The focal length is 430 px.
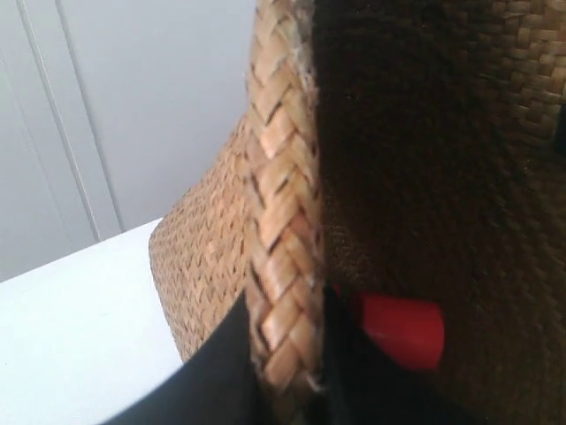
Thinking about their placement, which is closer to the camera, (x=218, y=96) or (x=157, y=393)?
(x=157, y=393)

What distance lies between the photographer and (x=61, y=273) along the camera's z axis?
61.3cm

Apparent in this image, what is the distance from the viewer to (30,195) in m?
0.579

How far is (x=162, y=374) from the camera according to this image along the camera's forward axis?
0.475m

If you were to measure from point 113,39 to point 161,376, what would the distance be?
403mm

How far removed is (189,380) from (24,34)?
54.7 centimetres

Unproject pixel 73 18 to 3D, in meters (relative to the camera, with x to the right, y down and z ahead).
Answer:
(-0.242, -0.203, 0.513)

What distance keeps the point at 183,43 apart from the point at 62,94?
0.170 m

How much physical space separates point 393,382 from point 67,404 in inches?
18.98

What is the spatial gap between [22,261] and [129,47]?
0.331m

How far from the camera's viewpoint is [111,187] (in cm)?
64.4

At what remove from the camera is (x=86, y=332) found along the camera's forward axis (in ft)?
1.723

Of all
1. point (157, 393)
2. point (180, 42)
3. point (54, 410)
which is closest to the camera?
point (157, 393)

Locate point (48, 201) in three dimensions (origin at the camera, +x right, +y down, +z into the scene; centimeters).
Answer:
(-31.6, 1.2, 59.5)

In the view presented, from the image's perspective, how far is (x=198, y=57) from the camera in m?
0.625

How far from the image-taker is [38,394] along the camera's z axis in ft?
1.502

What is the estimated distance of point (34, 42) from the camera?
0.503 metres

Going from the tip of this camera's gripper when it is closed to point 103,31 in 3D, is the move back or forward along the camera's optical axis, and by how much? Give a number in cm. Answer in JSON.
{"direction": "forward", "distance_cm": 41.6}

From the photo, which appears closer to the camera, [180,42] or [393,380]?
[393,380]

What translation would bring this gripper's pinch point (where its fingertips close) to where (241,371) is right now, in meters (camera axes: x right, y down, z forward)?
(-0.008, -0.002, -0.046)

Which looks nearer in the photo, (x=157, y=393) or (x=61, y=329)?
(x=157, y=393)

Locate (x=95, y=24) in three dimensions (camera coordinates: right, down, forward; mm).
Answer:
(-223, -202, 529)

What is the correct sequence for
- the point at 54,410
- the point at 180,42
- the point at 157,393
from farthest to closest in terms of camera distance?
the point at 180,42 → the point at 54,410 → the point at 157,393

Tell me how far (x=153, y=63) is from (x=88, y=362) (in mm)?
379

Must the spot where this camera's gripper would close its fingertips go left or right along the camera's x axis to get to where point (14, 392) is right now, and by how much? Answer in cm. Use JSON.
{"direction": "left", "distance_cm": 28.1}

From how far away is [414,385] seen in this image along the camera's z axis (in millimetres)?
70

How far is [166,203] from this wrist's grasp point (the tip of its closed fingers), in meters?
0.621
